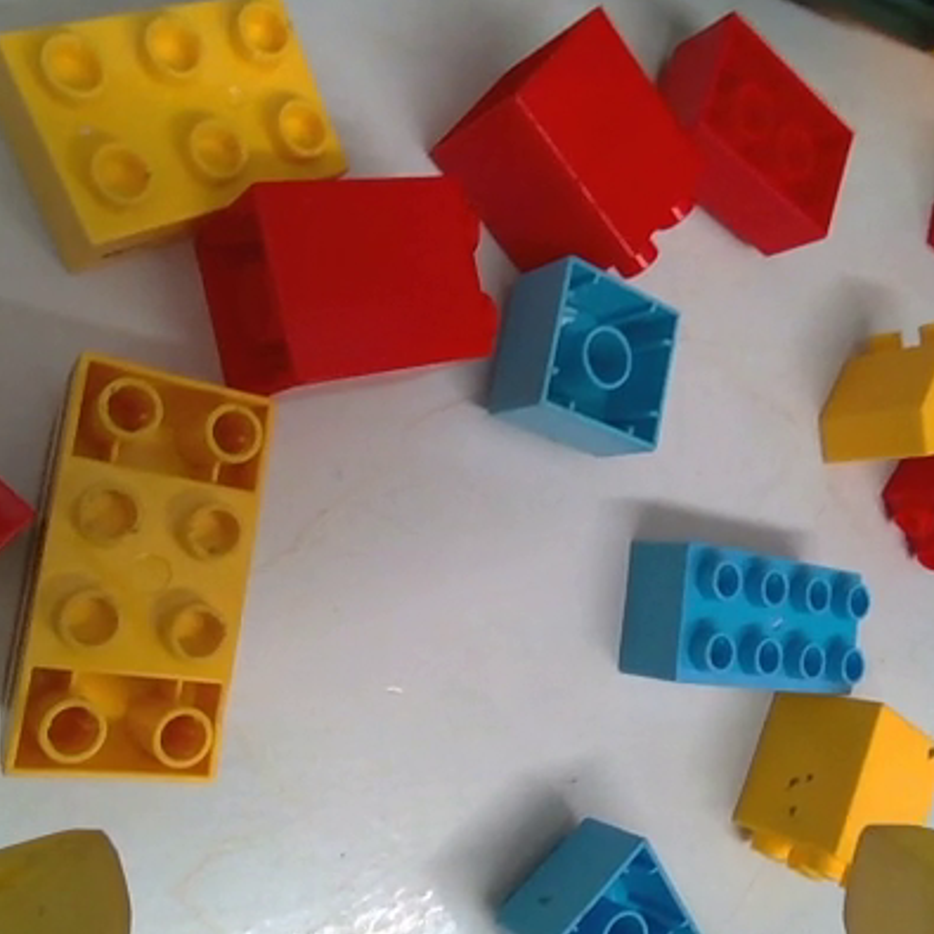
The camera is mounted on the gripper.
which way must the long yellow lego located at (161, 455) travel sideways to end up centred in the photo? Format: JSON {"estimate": "right"}
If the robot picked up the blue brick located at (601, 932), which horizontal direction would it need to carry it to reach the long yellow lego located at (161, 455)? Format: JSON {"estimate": "left"}
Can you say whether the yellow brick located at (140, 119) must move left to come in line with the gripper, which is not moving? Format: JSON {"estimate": false}
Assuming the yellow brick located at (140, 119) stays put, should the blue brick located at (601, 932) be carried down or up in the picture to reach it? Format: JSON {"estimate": "up"}
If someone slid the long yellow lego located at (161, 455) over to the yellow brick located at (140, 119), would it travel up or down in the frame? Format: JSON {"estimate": "up"}
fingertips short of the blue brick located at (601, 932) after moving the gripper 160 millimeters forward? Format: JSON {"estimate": false}
